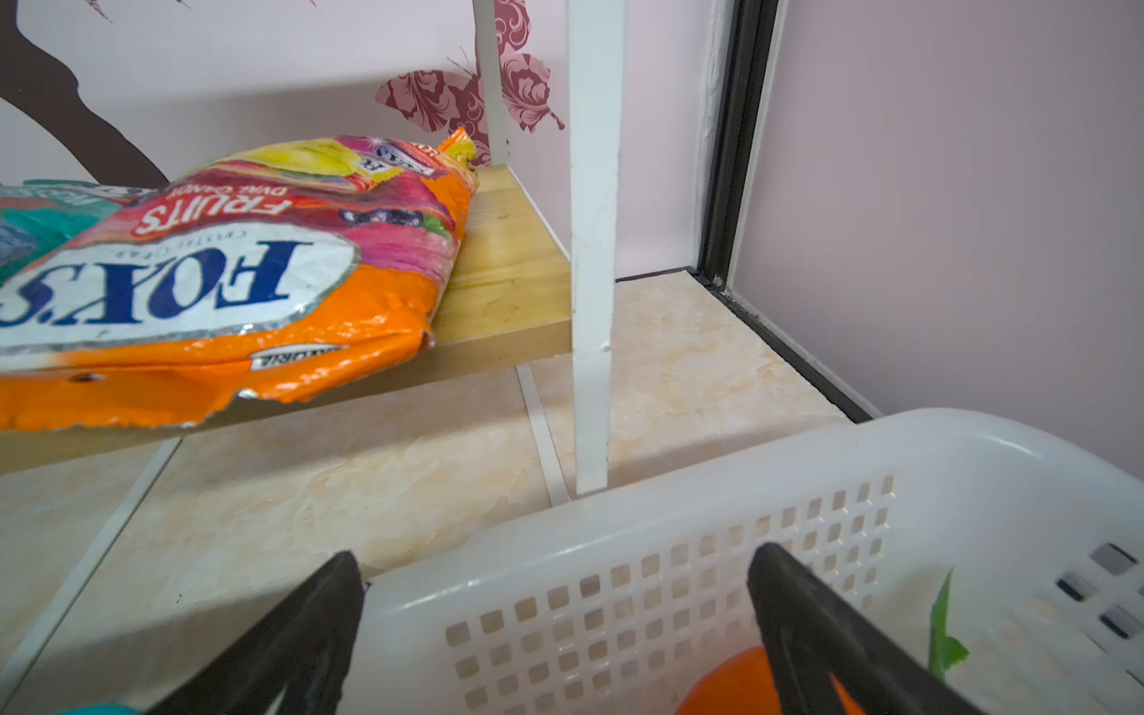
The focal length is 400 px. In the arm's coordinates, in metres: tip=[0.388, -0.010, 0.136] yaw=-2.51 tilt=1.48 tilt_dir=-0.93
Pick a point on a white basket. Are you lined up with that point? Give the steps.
White basket: at (586, 609)
Spot straight below the gripper: (565, 674)
Gap right in the picture ≈ 0.009 m
Gap up in the picture ≈ 0.009 m
Picture right, in the arm's axes = (cos(yaw), sin(yaw)) = (cos(-2.51), sin(-2.51)) = (-0.807, -0.590)
Picture up, in the arm's axes = (-sin(yaw), cos(yaw)) = (0.590, -0.807)
Move = gap right × picture right + gap up × picture up = 0.009 × (-0.807, -0.590) + 0.009 × (0.590, -0.807) = (-0.002, -0.013) m
Goal = tip + move = (0.388, -0.010) + (-0.002, -0.013) = (0.386, -0.023) m
Distance to move = √((-0.002)² + (-0.013)²) = 0.013 m
Lined up (within 0.02 m)? 0.013 < 0.02, so yes
